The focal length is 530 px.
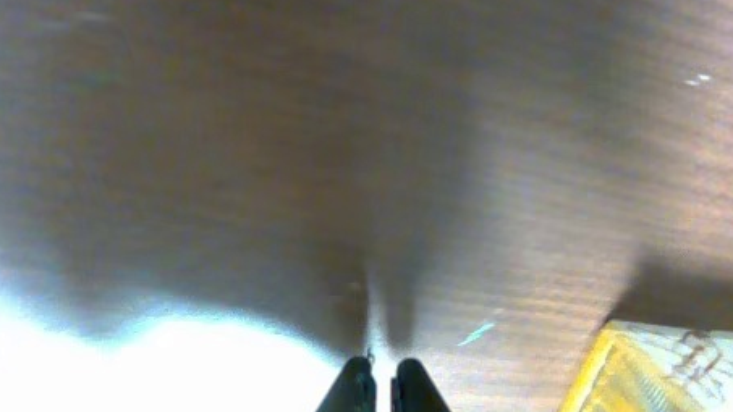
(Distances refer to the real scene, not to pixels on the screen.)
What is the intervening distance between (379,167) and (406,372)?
0.034 meters

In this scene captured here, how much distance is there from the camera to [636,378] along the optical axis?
101 mm

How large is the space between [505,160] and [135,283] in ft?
0.212

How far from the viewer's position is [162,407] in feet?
0.314

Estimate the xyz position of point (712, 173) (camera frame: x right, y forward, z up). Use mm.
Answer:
(70, 103, 7)

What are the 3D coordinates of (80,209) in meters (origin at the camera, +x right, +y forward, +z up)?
(-0.042, 0.078, 0.000)

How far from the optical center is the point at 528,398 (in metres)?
0.117

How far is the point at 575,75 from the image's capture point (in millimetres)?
87

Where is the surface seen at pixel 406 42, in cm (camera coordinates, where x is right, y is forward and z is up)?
(0.6, 7.9, 2.5)

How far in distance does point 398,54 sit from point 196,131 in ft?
0.105

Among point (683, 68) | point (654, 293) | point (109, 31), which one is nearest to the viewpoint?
point (109, 31)

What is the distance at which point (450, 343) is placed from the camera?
0.105 m

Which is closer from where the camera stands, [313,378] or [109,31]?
[109,31]

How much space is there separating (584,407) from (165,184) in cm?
9.5

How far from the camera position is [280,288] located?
9.1 cm

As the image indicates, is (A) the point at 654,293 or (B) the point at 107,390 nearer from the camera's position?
(B) the point at 107,390

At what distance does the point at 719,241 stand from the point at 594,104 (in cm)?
4.9

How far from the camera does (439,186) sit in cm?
9.0

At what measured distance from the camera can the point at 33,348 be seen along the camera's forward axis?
0.085m

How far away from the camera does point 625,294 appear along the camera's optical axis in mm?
111

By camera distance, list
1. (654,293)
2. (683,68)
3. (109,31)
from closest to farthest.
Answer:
(109,31) → (683,68) → (654,293)

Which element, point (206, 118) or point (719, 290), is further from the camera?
point (719, 290)
